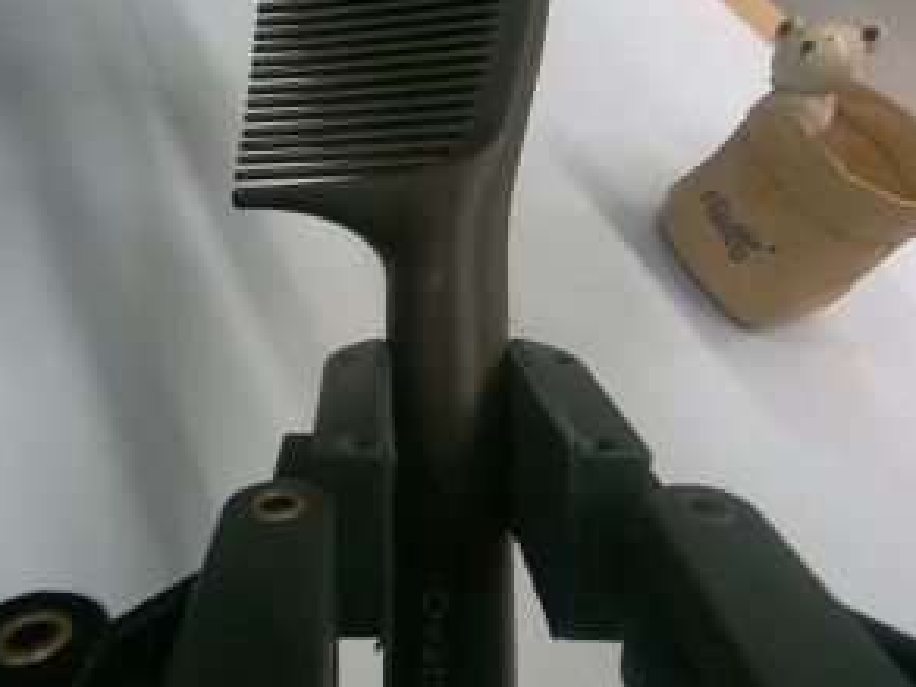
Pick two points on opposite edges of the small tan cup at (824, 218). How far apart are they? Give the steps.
Physical span ≈ 7.3 cm
Edge pixels: (741, 127), (870, 269)
Span in pixels = √((870 − 741)² + (269 − 127)²) = 192 px
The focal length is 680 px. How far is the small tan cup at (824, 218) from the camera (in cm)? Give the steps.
Depth = focal length × physical span / span in pixels = 680 × 7.3 / 192 = 25.9 cm
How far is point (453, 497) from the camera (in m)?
0.086
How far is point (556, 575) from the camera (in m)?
0.077
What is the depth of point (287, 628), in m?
0.054
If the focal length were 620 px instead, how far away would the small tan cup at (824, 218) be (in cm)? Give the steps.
Depth = focal length × physical span / span in pixels = 620 × 7.3 / 192 = 23.6 cm
